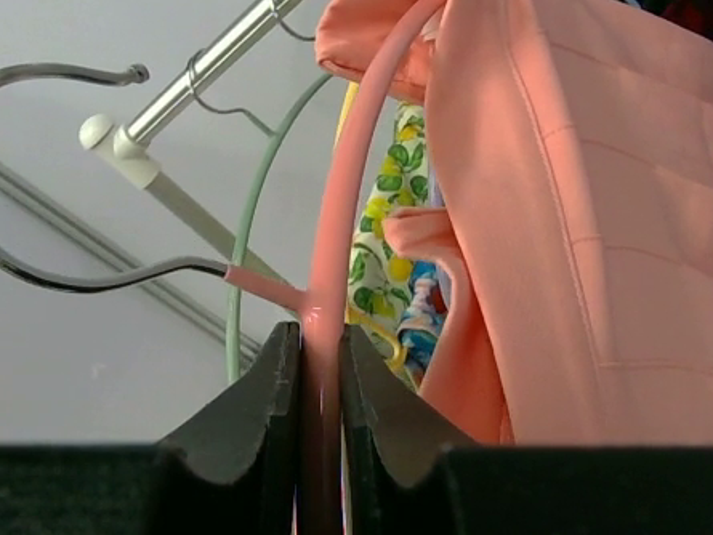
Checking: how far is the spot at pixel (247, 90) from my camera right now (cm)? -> 77 centimeters.
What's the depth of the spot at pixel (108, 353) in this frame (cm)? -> 103 centimeters.
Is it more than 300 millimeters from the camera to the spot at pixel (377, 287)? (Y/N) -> Y.
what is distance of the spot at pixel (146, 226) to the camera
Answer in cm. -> 102 centimeters.
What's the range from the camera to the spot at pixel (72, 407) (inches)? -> 38 inches.
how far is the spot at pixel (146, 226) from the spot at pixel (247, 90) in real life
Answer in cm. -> 36 centimeters.
